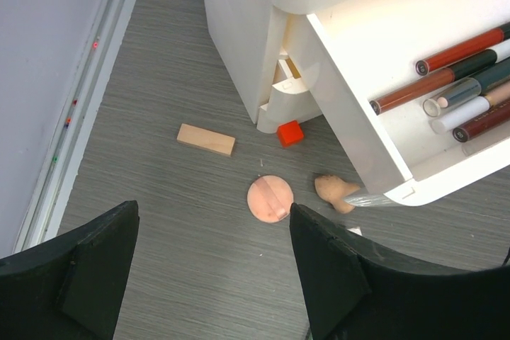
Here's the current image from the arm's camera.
Q: If you reflected this image in a mirror held along its bottom edge, would the reflection show the small red cube @ x=290, y=132 to the right or left of the wooden block @ x=205, y=139?
A: right
Q: Suppose the small red cube @ x=290, y=132 stays put and the wooden block @ x=205, y=139 gets nudged toward it. Seen from the camera, does the wooden block @ x=205, y=139 slide right or left?
A: right
Q: Once the picture is rotated 180 degrees, which would have the smaller top-origin y pixel value, the pink round puff @ x=270, y=199 or the wooden block @ x=205, y=139?
A: the pink round puff
Q: If the pink round puff @ x=270, y=199 were slid left in the camera's view with the gripper held still, would the two get closer?
A: yes
